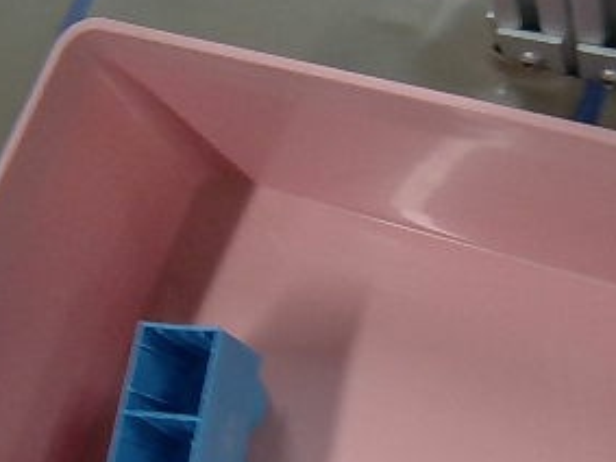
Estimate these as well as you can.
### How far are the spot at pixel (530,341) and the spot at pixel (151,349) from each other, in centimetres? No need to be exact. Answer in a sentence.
Taking depth into account, the spot at pixel (530,341) and the spot at pixel (151,349) are 14 cm apart.

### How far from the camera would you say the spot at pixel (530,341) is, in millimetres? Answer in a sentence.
The spot at pixel (530,341) appears at a camera distance of 374 mm.

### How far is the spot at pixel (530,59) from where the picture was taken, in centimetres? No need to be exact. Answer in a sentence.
The z-distance from the camera to the spot at pixel (530,59) is 41 cm.

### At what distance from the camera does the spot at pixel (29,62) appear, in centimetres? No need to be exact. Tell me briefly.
The spot at pixel (29,62) sits 47 cm from the camera.

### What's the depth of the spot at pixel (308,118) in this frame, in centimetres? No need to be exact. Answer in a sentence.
In camera coordinates, the spot at pixel (308,118) has a depth of 33 cm.

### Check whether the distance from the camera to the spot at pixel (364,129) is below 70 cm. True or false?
True.

